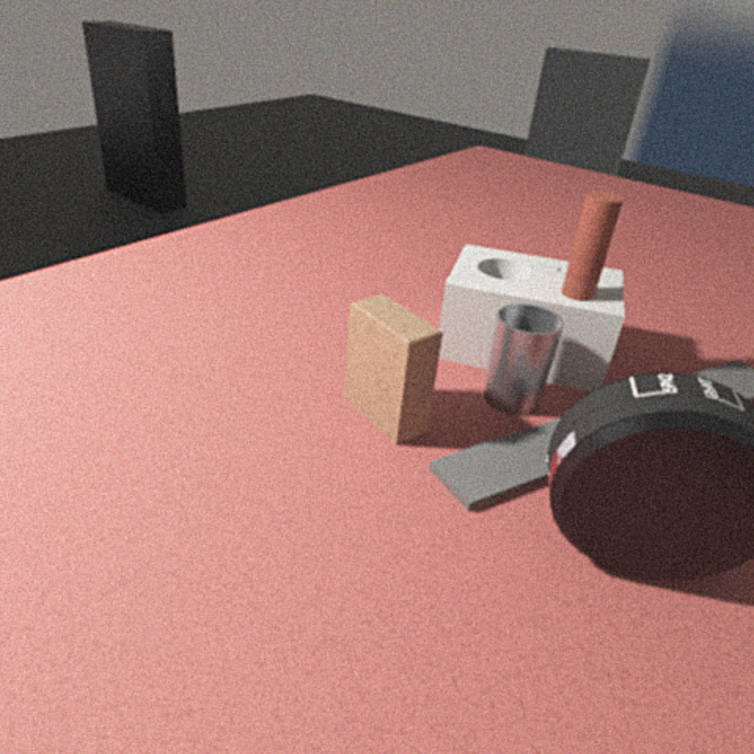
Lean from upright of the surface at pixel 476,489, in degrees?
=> 89°
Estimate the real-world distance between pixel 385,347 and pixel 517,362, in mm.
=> 77mm
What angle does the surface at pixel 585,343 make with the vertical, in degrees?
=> 0°
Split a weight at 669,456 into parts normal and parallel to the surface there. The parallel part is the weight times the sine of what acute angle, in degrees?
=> 90°
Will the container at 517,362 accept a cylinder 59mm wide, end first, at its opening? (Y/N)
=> N
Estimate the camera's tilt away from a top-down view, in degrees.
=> 57°
